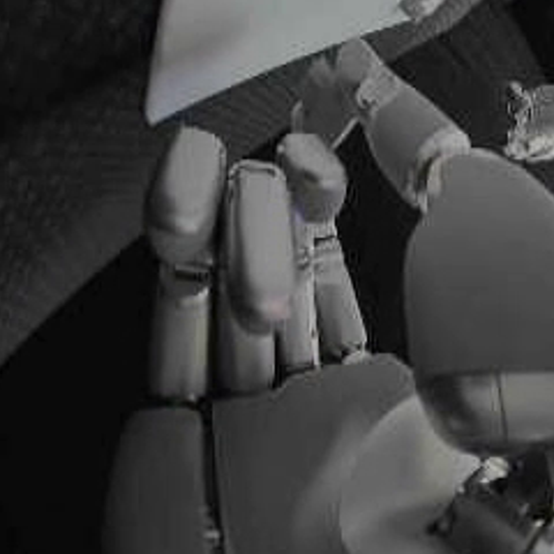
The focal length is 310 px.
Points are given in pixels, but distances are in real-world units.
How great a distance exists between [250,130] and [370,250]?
0.632 metres

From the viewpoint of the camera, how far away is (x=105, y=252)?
0.784 ft

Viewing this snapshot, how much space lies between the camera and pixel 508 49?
4.526 ft

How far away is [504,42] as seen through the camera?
1362 millimetres

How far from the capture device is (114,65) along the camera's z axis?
9.5 centimetres

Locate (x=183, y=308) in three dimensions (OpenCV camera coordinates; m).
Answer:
(-0.027, 0.008, 0.092)

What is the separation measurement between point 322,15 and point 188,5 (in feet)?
0.318

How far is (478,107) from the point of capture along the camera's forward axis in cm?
113.0

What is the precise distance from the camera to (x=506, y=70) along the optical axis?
1302 mm

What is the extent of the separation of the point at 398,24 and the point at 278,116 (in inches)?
6.33

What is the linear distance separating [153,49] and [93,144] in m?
0.046

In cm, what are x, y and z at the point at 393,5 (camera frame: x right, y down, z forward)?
(9.0, -18.0, 20.2)

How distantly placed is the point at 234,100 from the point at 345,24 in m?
0.089

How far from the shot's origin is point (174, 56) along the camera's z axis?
4.20 inches

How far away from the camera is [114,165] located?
151mm

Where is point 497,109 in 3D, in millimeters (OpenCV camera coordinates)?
(1100, -649, 1184)

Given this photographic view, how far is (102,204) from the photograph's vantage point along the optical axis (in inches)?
6.87
